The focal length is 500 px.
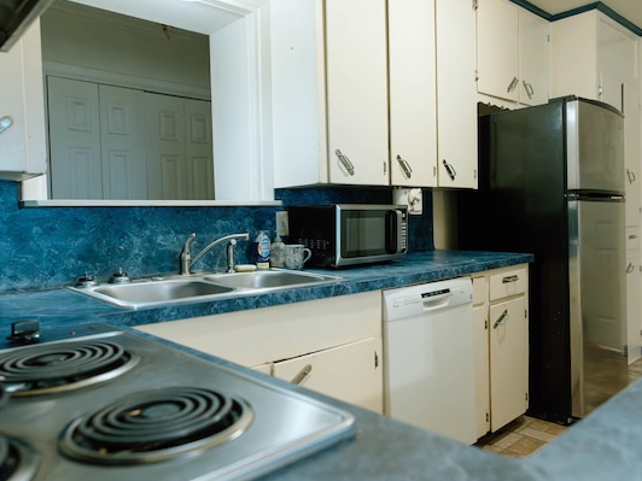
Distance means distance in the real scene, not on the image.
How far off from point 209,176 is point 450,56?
2.14 m

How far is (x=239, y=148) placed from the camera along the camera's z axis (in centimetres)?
243

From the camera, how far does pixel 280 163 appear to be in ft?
7.71

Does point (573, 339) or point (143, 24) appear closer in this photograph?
point (573, 339)

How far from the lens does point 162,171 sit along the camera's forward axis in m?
3.77

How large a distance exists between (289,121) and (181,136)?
1.85m

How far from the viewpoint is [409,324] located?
2023 millimetres

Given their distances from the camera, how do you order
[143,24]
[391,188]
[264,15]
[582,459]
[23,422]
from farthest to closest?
1. [143,24]
2. [391,188]
3. [264,15]
4. [23,422]
5. [582,459]

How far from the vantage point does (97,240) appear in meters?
1.88

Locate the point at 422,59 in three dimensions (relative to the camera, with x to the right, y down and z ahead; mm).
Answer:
(517, -918, 2543)

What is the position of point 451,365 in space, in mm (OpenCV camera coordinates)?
(577, 552, 2219)

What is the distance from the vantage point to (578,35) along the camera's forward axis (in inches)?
131

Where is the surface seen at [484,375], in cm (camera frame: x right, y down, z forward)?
(80, 66, 246)

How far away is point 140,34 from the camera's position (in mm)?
3630

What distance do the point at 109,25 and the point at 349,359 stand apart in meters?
2.97

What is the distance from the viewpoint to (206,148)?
13.1 ft

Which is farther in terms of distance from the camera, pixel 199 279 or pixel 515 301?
pixel 515 301

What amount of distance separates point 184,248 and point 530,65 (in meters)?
2.53

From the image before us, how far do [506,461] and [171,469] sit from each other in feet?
0.99

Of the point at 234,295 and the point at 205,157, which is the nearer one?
the point at 234,295

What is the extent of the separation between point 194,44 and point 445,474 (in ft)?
13.2

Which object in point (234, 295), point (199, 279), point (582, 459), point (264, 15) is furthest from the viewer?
point (264, 15)

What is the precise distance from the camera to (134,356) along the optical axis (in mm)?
830
